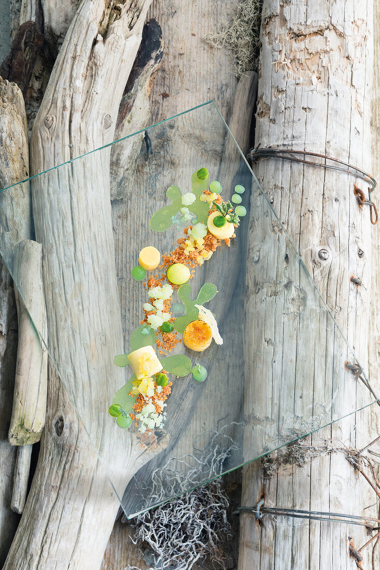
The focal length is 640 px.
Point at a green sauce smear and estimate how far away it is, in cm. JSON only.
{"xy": [191, 303], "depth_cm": 46.8}
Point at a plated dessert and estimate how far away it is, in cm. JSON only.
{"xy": [168, 314], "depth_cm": 46.5}
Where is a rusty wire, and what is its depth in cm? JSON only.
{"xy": [324, 165], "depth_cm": 51.5}
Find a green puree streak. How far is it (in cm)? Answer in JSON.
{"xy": [177, 204], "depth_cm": 48.5}
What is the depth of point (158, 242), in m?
0.48
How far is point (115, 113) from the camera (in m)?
0.55
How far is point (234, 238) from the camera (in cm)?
48.2
